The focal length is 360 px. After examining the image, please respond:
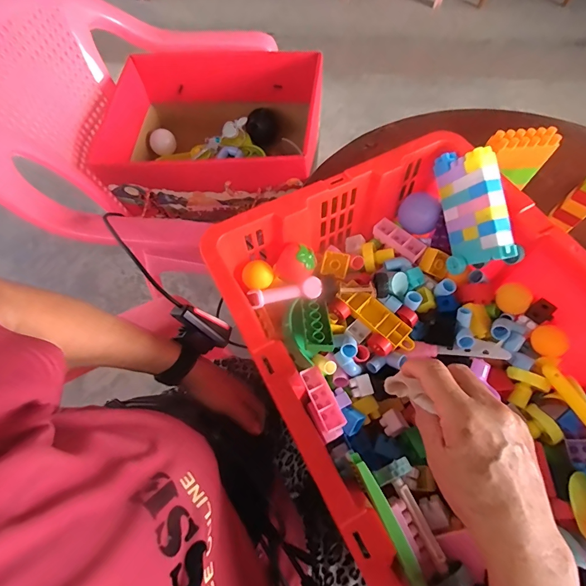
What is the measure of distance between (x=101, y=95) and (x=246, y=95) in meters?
0.28

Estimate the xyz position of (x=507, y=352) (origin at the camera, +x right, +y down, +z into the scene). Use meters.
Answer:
(0.240, 0.066, 0.407)

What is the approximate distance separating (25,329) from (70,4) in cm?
65.2

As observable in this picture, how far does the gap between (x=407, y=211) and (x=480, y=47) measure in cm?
155.9

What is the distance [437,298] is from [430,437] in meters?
0.23

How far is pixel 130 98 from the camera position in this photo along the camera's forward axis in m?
0.70

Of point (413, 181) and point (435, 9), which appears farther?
point (435, 9)

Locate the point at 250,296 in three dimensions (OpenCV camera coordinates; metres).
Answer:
(-0.049, 0.004, 0.419)

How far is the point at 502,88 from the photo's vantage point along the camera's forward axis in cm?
150.9

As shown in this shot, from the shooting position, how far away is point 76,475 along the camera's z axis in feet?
0.68

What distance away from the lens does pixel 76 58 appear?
2.124 ft

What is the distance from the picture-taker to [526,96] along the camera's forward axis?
4.902ft

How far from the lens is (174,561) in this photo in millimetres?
217

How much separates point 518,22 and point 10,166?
81.09 inches

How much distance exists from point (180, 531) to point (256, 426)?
0.20 metres

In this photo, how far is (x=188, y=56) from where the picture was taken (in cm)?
69.2

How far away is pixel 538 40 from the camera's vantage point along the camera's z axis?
1.58 m

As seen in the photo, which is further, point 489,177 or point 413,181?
point 413,181

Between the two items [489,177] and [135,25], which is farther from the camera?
[135,25]

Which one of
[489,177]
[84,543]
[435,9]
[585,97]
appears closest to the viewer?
[84,543]

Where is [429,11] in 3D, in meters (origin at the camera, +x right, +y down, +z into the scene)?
(0.618, -1.277, 1.629)

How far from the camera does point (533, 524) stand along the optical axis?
21.6cm

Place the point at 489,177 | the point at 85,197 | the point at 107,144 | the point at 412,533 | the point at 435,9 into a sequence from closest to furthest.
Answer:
the point at 412,533, the point at 489,177, the point at 85,197, the point at 107,144, the point at 435,9
